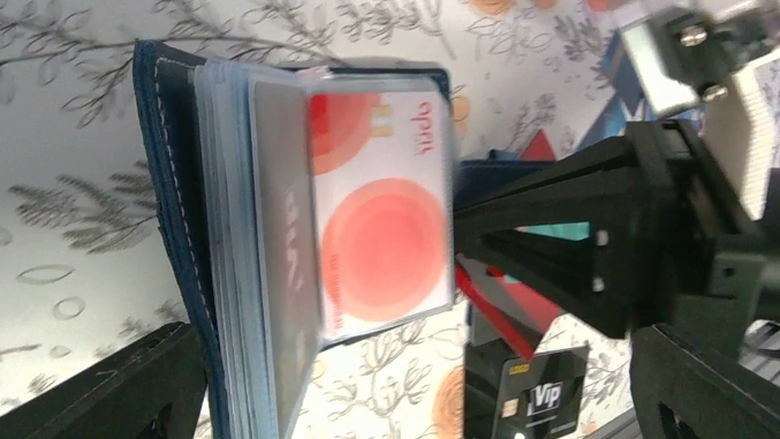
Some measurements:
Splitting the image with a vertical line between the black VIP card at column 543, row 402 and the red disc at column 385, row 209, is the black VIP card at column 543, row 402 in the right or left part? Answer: right
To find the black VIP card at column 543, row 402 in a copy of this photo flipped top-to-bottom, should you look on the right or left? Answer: right
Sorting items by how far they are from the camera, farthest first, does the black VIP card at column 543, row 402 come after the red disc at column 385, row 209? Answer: no
